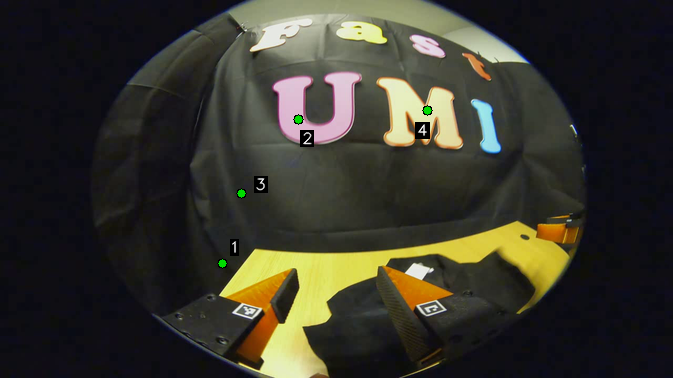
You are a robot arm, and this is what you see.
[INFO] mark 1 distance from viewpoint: 51 cm
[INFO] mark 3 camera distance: 53 cm
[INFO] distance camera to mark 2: 46 cm
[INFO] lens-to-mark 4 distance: 44 cm
